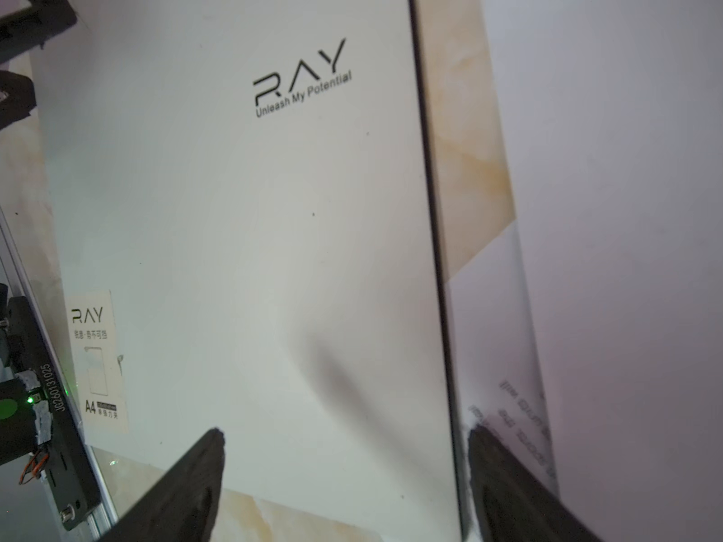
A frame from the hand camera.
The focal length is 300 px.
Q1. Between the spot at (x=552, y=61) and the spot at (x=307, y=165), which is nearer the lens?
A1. Looks like the spot at (x=552, y=61).

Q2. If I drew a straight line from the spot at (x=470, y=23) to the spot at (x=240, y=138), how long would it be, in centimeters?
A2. It comes to 9.2 centimeters.

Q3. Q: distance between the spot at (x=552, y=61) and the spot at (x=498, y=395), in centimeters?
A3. The distance is about 8.5 centimeters.

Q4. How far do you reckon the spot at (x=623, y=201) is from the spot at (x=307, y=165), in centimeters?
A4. My estimate is 9.3 centimeters.

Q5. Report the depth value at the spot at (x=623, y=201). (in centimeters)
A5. About 7.5 centimeters from the camera.

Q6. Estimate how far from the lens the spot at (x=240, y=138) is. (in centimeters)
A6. I'd estimate 12.7 centimeters.

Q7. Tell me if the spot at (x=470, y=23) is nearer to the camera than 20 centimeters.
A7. yes

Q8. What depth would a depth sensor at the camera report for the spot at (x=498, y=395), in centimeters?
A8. Close to 9.2 centimeters.

